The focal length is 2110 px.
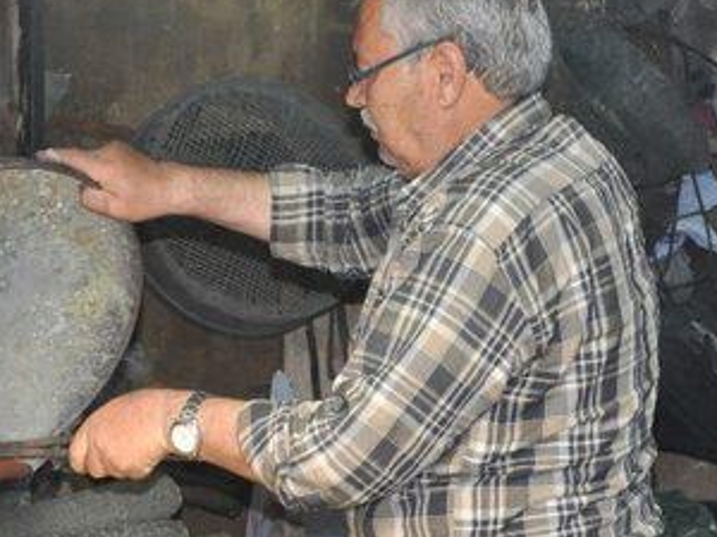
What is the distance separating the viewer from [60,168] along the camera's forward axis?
162 inches

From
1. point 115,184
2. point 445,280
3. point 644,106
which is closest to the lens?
point 445,280

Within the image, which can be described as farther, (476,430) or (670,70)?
(670,70)

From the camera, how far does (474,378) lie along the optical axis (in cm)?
324

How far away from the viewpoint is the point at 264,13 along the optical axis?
6728mm

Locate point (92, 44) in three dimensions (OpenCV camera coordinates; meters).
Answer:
(-0.81, -0.68, 6.41)

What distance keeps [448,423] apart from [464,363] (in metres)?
0.10

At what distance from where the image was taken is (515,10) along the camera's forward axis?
3.47m

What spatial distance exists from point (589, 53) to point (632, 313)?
2.80 meters

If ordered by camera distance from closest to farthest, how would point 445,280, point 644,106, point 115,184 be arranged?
point 445,280
point 115,184
point 644,106

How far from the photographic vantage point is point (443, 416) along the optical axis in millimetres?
3234

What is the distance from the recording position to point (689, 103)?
6.62 metres

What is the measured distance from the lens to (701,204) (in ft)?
21.2

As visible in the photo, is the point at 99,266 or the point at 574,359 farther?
the point at 99,266

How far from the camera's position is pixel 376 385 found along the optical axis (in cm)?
323

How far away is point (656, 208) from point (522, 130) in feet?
9.79

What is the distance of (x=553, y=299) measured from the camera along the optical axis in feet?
10.9

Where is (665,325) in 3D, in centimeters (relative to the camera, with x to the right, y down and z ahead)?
(90, 17, 625)

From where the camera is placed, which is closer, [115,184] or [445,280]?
[445,280]

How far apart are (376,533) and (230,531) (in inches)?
124

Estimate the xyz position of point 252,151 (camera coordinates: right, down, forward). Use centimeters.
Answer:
(-31, -34, 615)

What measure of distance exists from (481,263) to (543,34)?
49 centimetres

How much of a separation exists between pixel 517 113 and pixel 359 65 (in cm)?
29
